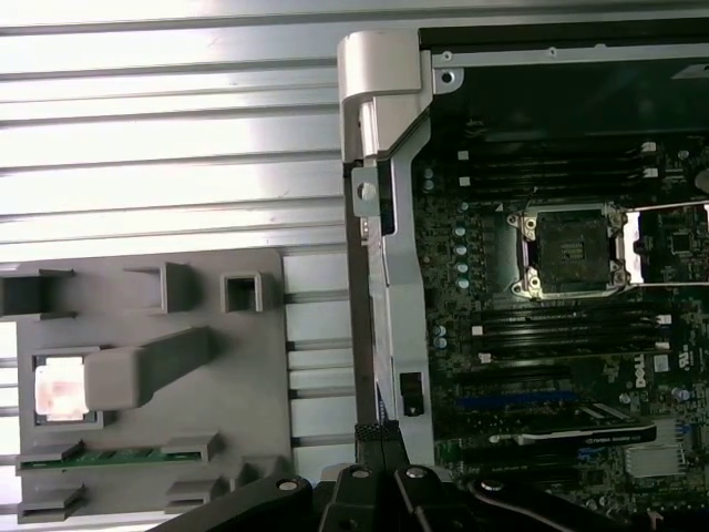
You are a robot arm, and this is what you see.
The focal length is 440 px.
the socket located at (571,249) z-depth:
0.35 meters
the socket located at (571,249) distance from the cpu located at (61,388):
0.42 meters
the cpu located at (61,388) camera distance:
0.34 meters
true distance the green memory stick located at (112,452) to the point at (331,241):
0.24 meters
sensor-to-point at (268,347) distance:
0.36 meters
the green memory stick located at (112,452) depth (from camera):
0.34 meters
viewer distance to the point at (37,191):
0.37 meters
